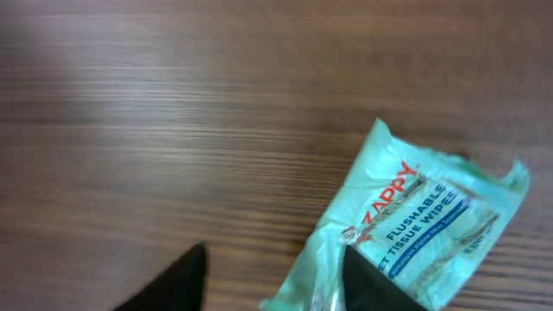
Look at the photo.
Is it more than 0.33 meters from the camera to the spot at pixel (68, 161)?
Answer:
no
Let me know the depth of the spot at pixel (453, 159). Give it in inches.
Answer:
It's roughly 5.8 inches from the lens.
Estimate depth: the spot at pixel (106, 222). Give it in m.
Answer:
Approximately 0.171 meters.
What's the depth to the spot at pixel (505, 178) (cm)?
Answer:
Its depth is about 14.7 centimeters.
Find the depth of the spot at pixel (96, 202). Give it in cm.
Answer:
17.2 centimeters from the camera.
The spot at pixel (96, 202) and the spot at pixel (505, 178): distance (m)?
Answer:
Close to 0.234 meters.
